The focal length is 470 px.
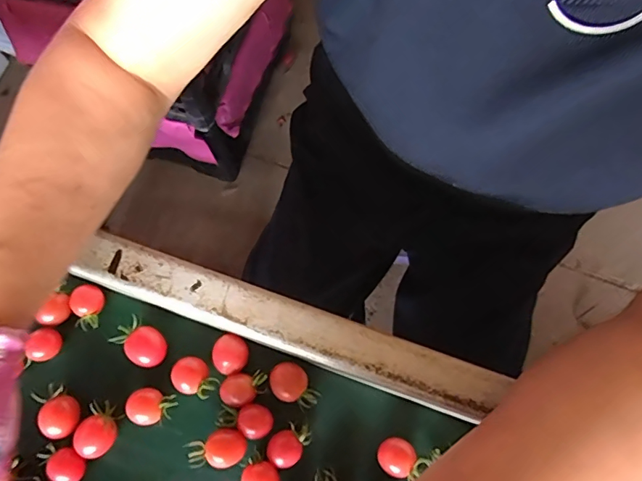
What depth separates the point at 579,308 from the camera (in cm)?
91.6

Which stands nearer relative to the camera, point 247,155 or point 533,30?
point 533,30

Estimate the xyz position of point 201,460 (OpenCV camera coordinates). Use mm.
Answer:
(-83, 153, 327)

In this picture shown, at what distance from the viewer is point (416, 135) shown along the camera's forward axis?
27.6 cm

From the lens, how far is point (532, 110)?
0.817 feet

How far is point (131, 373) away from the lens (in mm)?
351

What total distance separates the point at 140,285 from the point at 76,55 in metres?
0.15

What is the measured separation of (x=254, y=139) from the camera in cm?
102.0

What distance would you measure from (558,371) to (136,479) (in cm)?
29.9

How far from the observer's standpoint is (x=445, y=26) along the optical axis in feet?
0.76

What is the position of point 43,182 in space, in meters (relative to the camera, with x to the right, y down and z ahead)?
(-0.163, -0.034, 0.276)

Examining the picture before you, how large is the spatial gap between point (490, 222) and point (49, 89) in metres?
0.44

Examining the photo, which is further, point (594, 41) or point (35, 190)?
point (35, 190)

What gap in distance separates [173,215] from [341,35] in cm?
71.1

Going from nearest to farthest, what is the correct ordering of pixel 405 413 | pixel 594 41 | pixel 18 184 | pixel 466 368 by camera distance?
pixel 594 41 < pixel 18 184 < pixel 466 368 < pixel 405 413

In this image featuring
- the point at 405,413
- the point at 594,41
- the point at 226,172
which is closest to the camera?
the point at 594,41

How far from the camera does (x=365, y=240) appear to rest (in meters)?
0.52

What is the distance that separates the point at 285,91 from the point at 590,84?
0.88 metres

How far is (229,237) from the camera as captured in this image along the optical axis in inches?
36.38

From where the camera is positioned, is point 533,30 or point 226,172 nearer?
point 533,30

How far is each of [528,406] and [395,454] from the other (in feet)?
0.34

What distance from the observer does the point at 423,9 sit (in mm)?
226

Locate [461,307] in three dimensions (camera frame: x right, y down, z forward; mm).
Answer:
(156, 74, 522)
